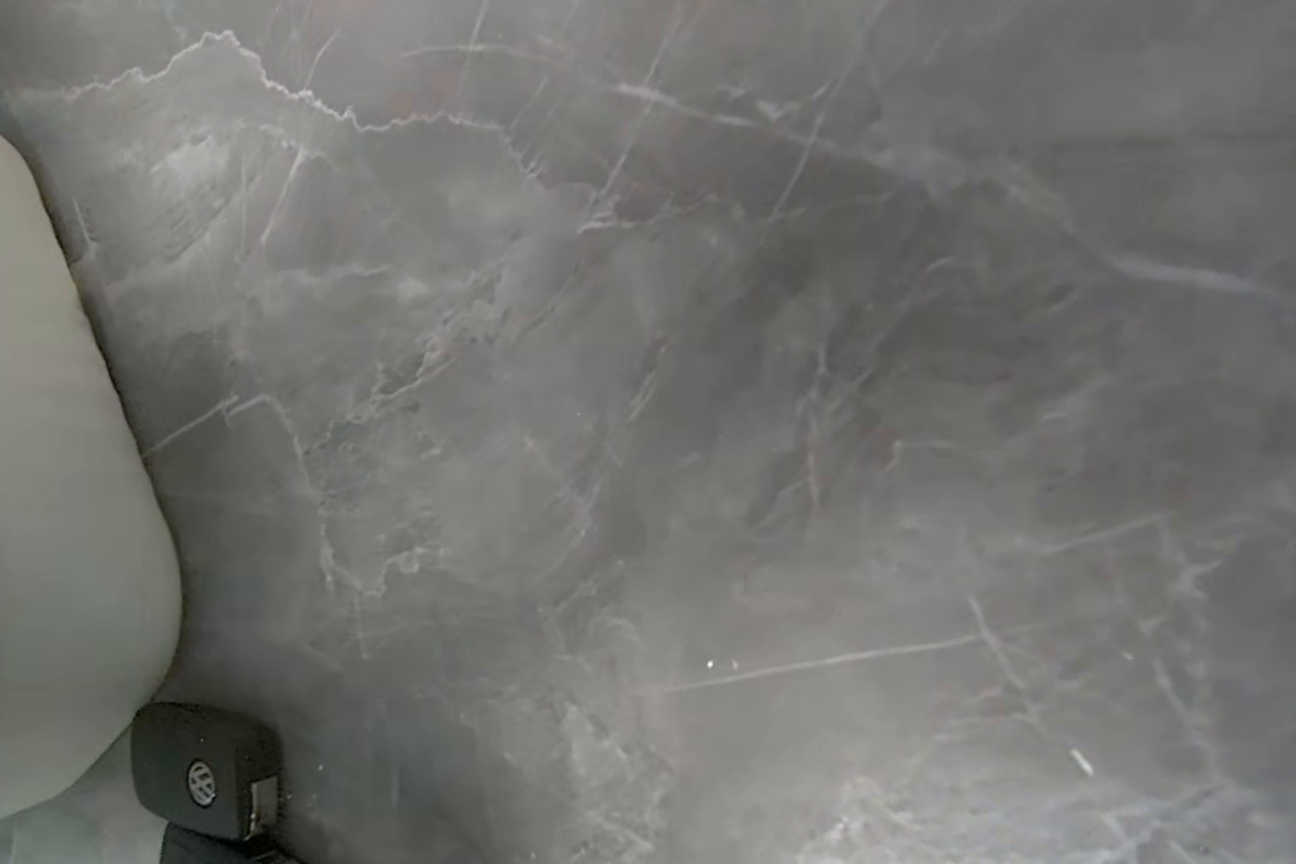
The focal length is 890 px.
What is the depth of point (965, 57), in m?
0.16
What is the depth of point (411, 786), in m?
0.24
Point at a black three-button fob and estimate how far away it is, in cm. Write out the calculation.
Location: (203, 756)
Edge pixels: (198, 831), (210, 707)
Apparent size = sqrt((210 - 198)^2 + (831 - 707)^2) = 125 px
Actual size: about 3.6 cm
Distance = focal length * actual size / apparent size = 890 * 3.6 / 125 = 25.6 cm
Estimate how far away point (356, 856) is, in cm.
25.3
